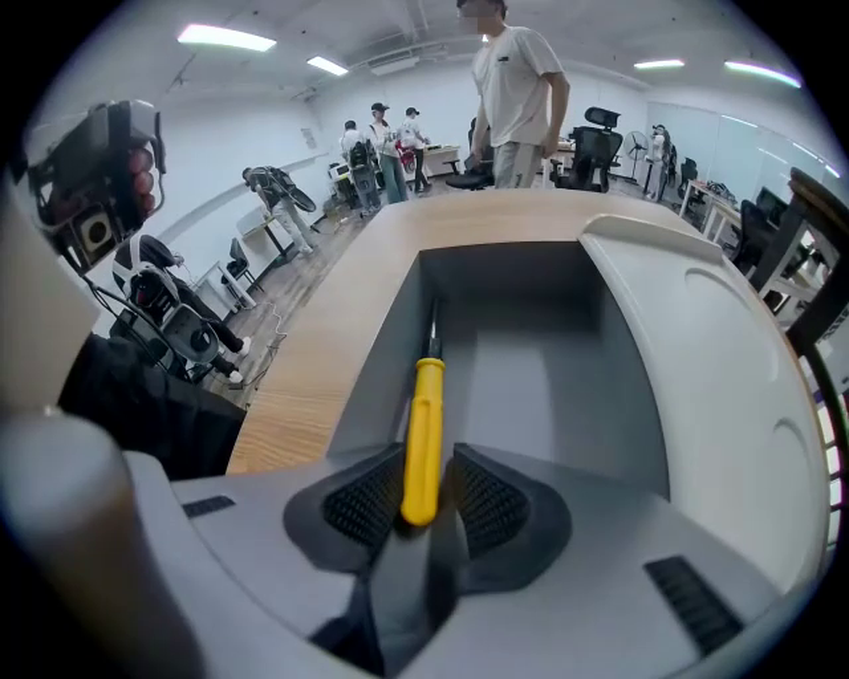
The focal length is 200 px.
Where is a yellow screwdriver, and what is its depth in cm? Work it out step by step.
Pixel: (422, 425)
Edge pixels: (408, 422), (443, 425)
Size in the image = √((443 − 408)² + (425 − 422)²) = 35 px
True size ≈ 2.0 cm
Depth = focal length × true size ÷ size in the image = 200 × 2.0 ÷ 35 = 11.4 cm
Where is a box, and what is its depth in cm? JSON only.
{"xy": [556, 357], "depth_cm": 12.5}
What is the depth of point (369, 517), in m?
0.071
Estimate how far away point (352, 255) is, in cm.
31.2
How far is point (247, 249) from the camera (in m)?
2.250
